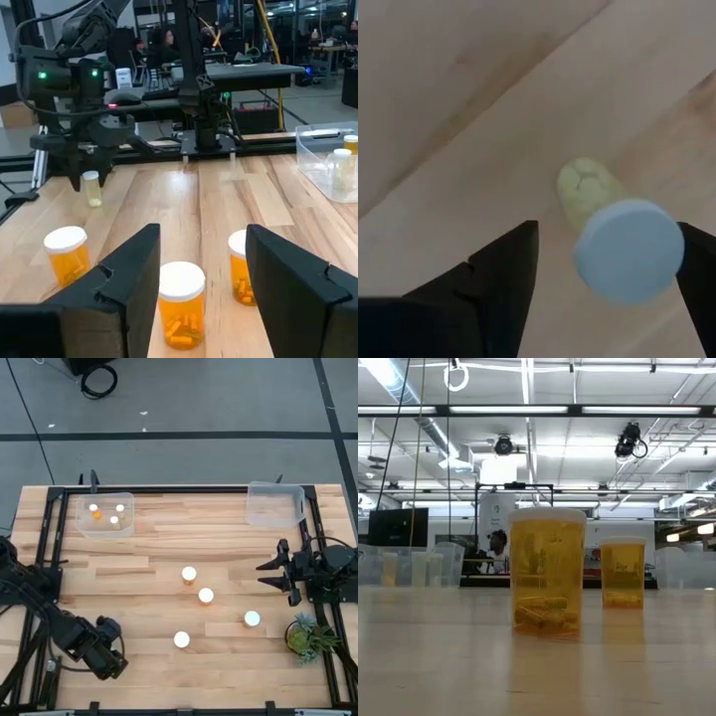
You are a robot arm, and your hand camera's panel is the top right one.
(1) Please say distance from gripper finger tip until the bottle at x=624, y=244.
Solution: Roughly 3.2 cm.
